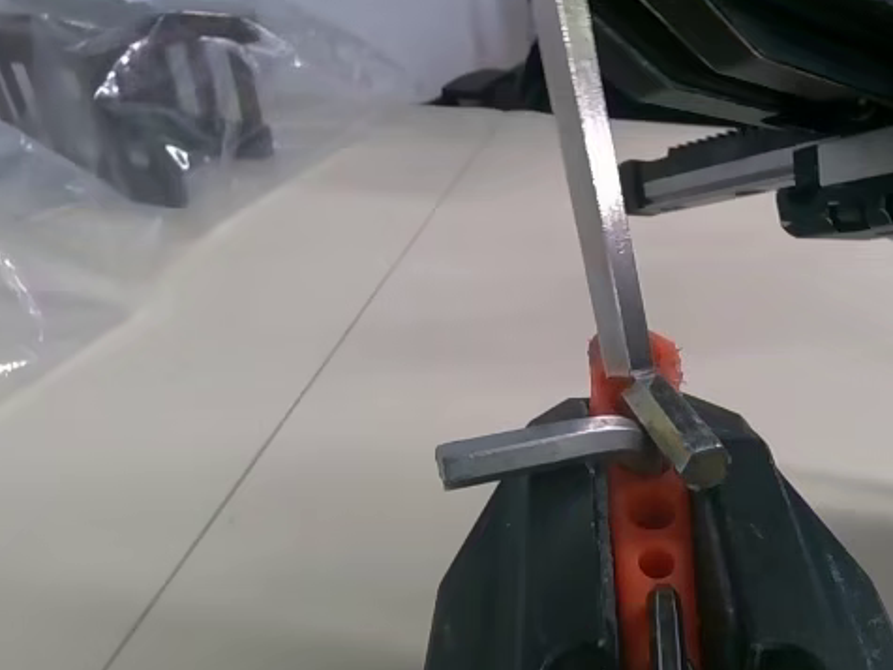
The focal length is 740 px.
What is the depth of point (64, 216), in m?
0.36
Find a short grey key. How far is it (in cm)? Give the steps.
Pixel: (516, 458)
Endpoints: (439, 468), (638, 428)
Span in the image = sqrt((638 - 439)**2 + (468 - 428)**2) = 203 px
Actual span ~ 2.0 cm
Distance = focal length * actual span / span in the image = 740 * 2.0 / 203 = 7.3 cm
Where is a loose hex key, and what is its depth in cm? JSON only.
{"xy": [593, 226], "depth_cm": 7.5}
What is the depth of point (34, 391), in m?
0.31
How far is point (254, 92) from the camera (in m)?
0.50
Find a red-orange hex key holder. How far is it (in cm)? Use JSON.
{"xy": [633, 526], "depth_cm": 7.2}
